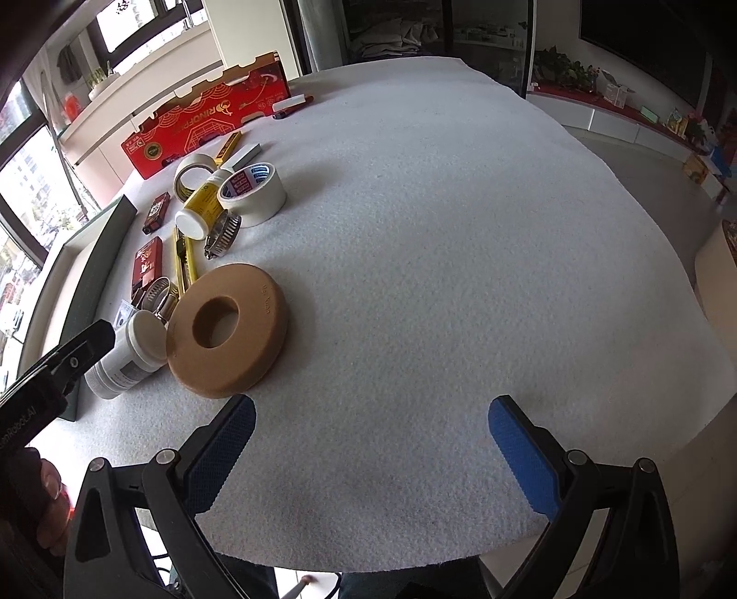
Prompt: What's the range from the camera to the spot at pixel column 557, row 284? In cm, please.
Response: 14.7 cm

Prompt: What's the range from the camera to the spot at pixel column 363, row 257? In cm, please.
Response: 17.2 cm

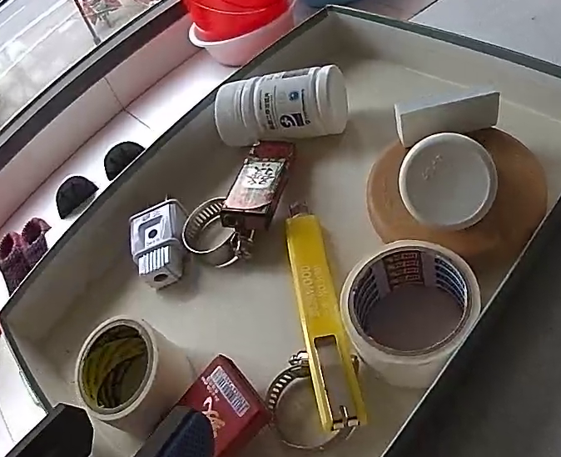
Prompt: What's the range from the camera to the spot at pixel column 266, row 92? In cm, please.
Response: 27.1 cm

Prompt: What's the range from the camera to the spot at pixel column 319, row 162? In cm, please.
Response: 27.8 cm

